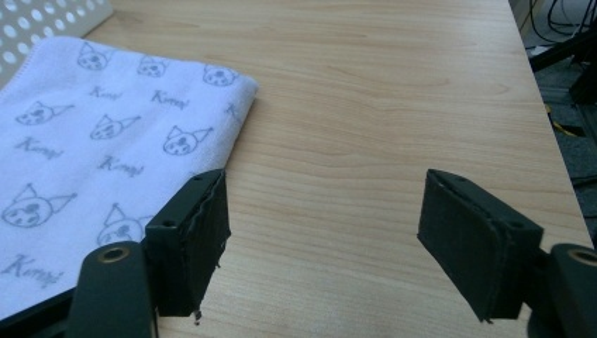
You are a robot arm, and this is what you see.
camera range to the point at [28, 202] (cm): 15.4
the point at [182, 282] camera distance (cm): 6.8
camera-to-point at [159, 71] distance (cm): 21.7
depth of the point at [149, 149] (cm): 17.7
the point at [344, 73] depth value (cm): 25.3
depth reading for the point at [476, 33] (cm): 28.1
the point at [28, 202]–the point at [149, 149] distance (cm): 6.2
the point at [521, 226] range from camera (cm): 6.5
